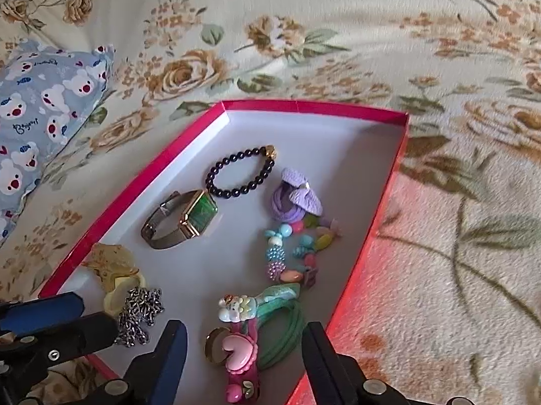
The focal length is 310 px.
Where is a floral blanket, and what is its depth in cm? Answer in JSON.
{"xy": [345, 10], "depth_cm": 36.6}
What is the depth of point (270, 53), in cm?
44.6
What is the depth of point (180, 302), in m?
0.208
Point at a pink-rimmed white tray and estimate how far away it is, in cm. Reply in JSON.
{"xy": [348, 148], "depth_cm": 25.5}
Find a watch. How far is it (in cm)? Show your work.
Location: (199, 212)
Opposite edges: (150, 246), (209, 193)
Size in the image = √((209 - 150)² + (246 - 193)²) = 79 px
Real size ≈ 6.3 cm
Distance from the camera = focal length × real size / size in the image = 310 × 6.3 / 79 = 24.7 cm
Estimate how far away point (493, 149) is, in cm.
19.5
